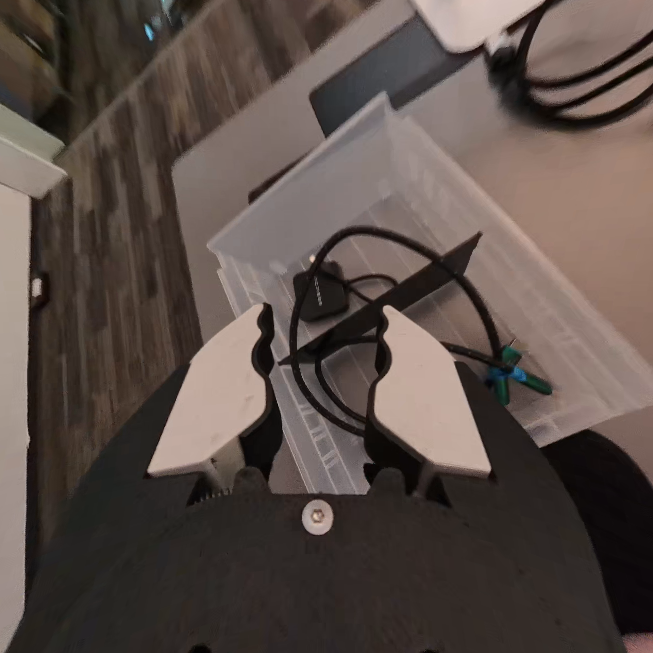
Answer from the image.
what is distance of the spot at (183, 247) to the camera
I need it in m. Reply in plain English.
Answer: 1.54 metres, roughly.
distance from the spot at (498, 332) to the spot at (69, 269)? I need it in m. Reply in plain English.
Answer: Close to 2.71 metres.
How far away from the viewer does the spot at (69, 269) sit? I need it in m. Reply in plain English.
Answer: Its depth is about 2.00 metres.
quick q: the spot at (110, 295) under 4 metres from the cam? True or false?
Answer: true
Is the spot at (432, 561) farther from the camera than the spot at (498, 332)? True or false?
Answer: false
